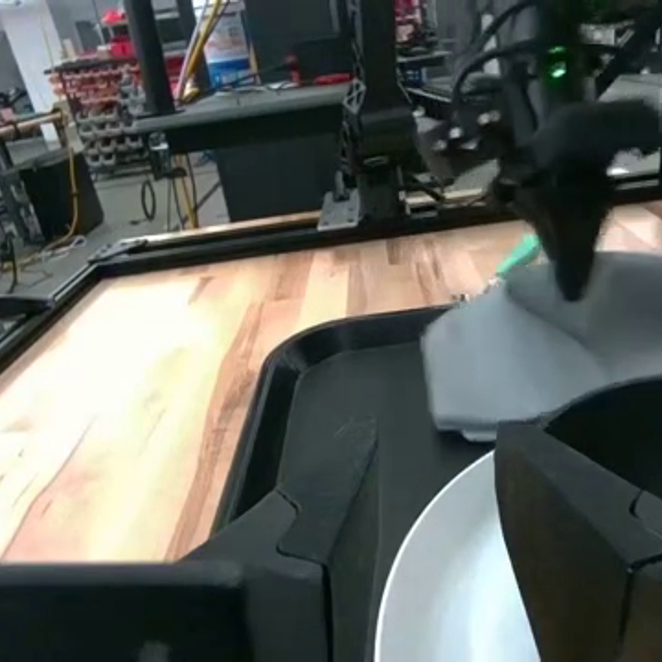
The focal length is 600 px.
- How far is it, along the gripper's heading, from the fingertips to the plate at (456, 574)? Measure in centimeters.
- 10.7 cm.
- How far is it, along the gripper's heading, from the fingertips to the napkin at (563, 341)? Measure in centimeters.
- 27.4 cm.
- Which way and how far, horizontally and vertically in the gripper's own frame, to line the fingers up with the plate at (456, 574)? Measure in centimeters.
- It's 2.1 cm right and 12.7 cm down in the gripper's frame.
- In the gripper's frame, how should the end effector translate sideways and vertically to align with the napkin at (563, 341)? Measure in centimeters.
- Move 10.8 cm right and 8.2 cm down.
